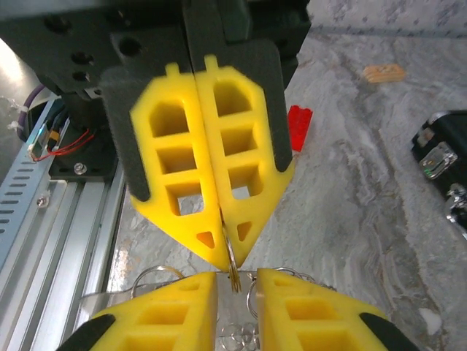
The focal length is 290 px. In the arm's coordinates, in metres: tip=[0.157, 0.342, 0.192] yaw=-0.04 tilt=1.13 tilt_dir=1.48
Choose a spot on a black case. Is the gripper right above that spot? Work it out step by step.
Black case: pixel (440, 142)
Spot straight below the gripper: (237, 283)
Error right in the picture ~ 0.246 m
Error up in the picture ~ 0.198 m
Picture right, in the arm's axes = (cos(yaw), sin(yaw)) = (cos(-0.04), sin(-0.04)) = (0.999, -0.040)
Picture up, in the arm's axes = (-sin(yaw), cos(yaw)) = (0.040, 0.999)
Move = error right * picture right + error up * picture up = 0.246 * (0.999, -0.040) + 0.198 * (0.040, 0.999) = (0.254, 0.188) m
Target = tip + move = (0.157, 0.342) + (0.254, 0.188) = (0.411, 0.530) m
Length of the move = sqrt(0.254**2 + 0.188**2) = 0.316 m
Lined up (within 0.02 m)? 0.316 >= 0.02, so no
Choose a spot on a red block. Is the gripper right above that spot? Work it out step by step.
Red block: pixel (299, 117)
Spot straight below the gripper: (237, 283)
Error right in the picture ~ 0.101 m
Error up in the picture ~ 0.268 m
Picture right, in the arm's axes = (cos(yaw), sin(yaw)) = (cos(-0.04), sin(-0.04)) = (0.999, -0.040)
Picture up, in the arm's axes = (-sin(yaw), cos(yaw)) = (0.040, 0.999)
Move = error right * picture right + error up * picture up = 0.101 * (0.999, -0.040) + 0.268 * (0.040, 0.999) = (0.112, 0.264) m
Target = tip + move = (0.157, 0.342) + (0.112, 0.264) = (0.269, 0.606) m
Length of the move = sqrt(0.112**2 + 0.264**2) = 0.287 m
Lined up (within 0.02 m)? 0.287 >= 0.02, so no
